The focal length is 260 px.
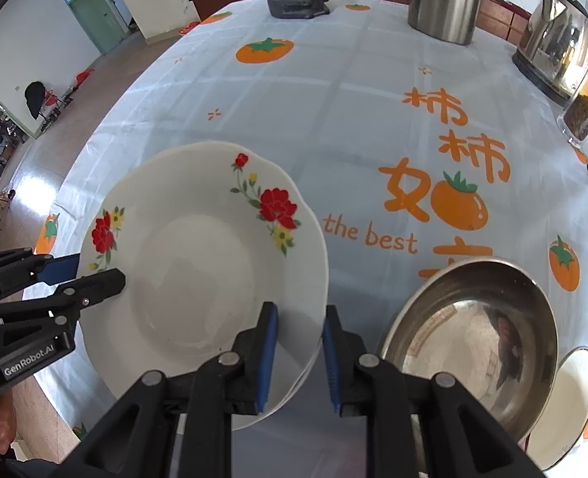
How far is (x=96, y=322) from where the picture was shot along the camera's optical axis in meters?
0.134

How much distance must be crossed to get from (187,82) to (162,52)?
3215 mm

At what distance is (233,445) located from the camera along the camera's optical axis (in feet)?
0.465

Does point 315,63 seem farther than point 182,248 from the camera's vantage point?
Yes

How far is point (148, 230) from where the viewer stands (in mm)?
162

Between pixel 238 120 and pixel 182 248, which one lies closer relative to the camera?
pixel 182 248

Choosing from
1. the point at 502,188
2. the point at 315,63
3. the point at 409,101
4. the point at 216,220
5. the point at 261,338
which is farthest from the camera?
the point at 315,63

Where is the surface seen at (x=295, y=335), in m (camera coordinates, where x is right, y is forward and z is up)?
(0.001, 0.113, -0.045)

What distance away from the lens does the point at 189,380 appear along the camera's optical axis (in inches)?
2.80

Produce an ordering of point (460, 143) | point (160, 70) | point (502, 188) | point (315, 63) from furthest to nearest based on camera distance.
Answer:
point (160, 70), point (315, 63), point (460, 143), point (502, 188)

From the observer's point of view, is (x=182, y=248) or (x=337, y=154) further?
(x=337, y=154)

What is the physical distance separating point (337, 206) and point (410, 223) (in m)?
0.060

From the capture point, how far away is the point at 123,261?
6.13 inches

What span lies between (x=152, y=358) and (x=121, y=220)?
0.326 feet

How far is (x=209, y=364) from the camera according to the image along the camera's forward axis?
0.073 meters

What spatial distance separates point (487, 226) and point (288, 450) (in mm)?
238

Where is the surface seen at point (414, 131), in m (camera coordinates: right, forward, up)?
(0.117, 0.213, 0.106)

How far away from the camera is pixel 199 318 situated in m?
0.146

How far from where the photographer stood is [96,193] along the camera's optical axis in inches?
10.21

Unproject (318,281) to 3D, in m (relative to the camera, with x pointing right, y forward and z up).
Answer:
(0.011, 0.116, -0.020)

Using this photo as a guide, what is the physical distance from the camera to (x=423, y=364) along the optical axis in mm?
133

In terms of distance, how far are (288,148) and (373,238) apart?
4.46 inches

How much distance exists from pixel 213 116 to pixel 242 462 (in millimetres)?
341
